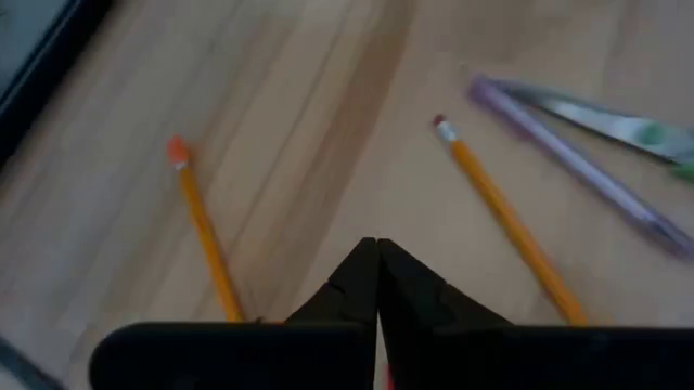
the purple pen at [586, 167] offset from gripper (L/R) (mm; count right as positive): 114
the purple pen at [586, 167] along-axis offset from the fingertips (mm): 82
